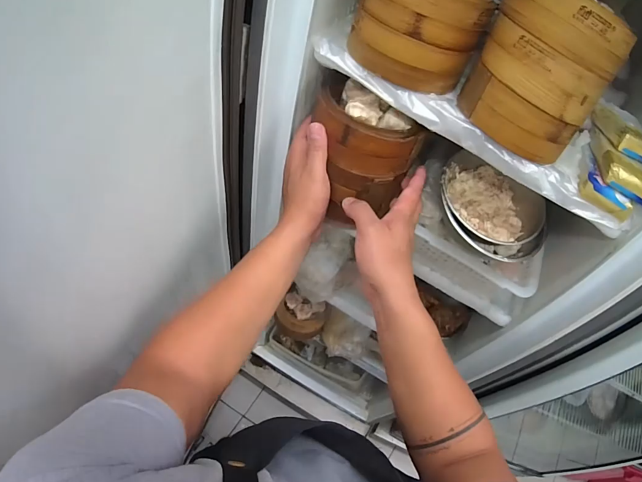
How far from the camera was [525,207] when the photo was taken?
484 millimetres

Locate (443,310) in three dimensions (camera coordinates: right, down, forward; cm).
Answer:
(24.8, 14.4, 73.7)

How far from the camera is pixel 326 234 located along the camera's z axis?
0.682m

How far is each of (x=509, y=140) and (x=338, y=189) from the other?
8.80 inches

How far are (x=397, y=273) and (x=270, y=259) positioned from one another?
144 millimetres

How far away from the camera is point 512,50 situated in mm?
293

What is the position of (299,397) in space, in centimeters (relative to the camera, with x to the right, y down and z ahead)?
(-8.3, 58.7, 133.5)

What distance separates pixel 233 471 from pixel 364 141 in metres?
0.350

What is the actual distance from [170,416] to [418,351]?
24.9 centimetres

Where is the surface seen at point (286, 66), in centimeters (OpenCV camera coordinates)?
(-4.1, -20.4, 40.9)

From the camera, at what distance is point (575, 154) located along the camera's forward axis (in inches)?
14.68

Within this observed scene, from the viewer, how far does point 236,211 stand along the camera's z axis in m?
0.606

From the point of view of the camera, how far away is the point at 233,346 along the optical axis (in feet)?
1.302

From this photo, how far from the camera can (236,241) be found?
669mm

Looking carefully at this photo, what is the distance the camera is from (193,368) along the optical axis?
1.193 feet

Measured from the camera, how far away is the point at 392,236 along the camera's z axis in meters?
0.383
